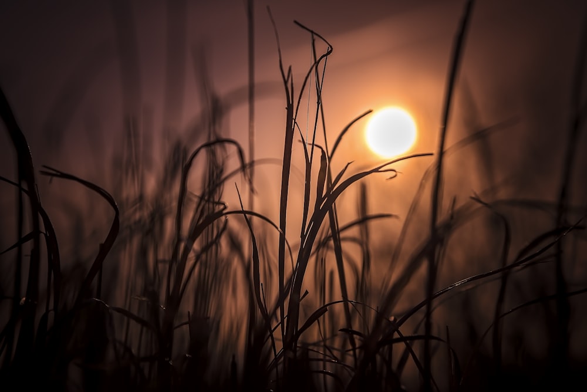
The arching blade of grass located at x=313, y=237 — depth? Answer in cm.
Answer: 66.5 cm.
